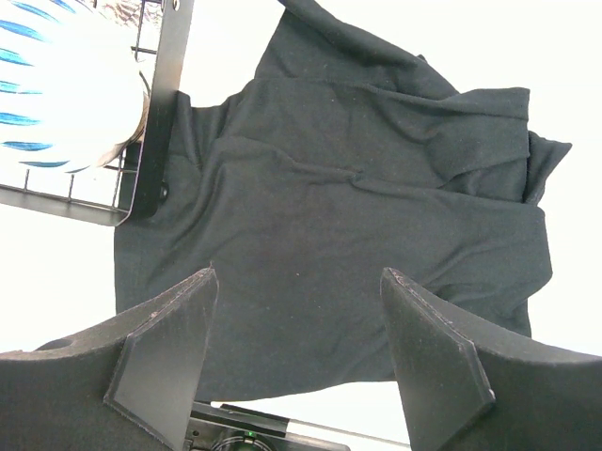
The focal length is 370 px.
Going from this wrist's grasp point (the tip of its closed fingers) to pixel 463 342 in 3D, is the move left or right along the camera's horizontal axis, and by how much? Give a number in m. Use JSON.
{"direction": "right", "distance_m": 0.036}

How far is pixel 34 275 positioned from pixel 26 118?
186 mm

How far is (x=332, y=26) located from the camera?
0.842 feet

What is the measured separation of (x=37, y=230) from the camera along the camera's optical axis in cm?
32.0

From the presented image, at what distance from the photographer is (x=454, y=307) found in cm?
10.2

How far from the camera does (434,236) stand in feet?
0.949

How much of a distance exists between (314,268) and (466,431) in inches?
9.17

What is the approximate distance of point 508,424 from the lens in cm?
6.2

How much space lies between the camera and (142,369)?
8.1 cm

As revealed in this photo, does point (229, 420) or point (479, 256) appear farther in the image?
point (229, 420)

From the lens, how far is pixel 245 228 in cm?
30.6

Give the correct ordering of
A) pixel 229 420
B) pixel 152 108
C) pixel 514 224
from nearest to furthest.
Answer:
pixel 152 108 → pixel 514 224 → pixel 229 420

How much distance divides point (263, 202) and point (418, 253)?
0.131 metres

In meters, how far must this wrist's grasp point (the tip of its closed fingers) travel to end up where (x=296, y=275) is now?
0.160

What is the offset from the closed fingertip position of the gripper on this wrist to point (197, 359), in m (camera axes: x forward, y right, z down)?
(-0.026, -0.034, 0.024)

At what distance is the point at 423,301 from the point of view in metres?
0.107

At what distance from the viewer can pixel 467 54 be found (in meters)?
0.291

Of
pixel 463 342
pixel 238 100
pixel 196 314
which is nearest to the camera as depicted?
pixel 463 342

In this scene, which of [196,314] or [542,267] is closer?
[196,314]

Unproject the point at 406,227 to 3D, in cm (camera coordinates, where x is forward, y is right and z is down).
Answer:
(29.3, 8.4, -0.1)

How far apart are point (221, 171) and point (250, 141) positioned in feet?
0.112

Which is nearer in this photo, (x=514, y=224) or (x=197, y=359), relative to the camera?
(x=197, y=359)

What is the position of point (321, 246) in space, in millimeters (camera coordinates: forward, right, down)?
(305, 16, 14)

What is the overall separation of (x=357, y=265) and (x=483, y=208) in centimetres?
10.5

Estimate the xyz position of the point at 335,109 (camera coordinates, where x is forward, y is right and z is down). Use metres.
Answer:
(0.291, 0.027, -0.095)

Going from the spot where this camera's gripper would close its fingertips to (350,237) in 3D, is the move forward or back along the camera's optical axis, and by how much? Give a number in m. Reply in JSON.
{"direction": "forward", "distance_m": 0.152}

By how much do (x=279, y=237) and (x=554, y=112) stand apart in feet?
0.807
